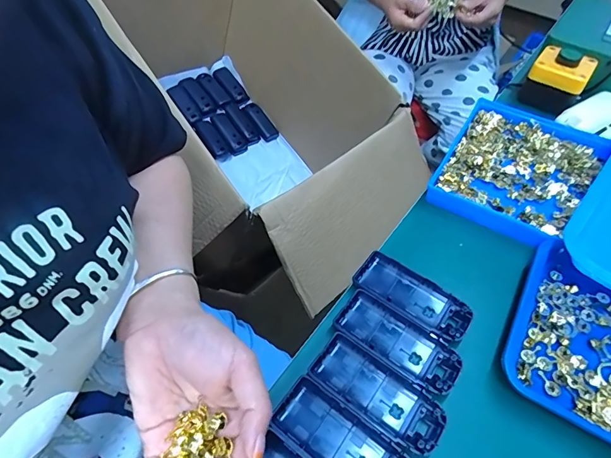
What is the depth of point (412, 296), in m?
0.36
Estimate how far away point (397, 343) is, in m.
0.33
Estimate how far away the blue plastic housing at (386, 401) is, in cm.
31.2
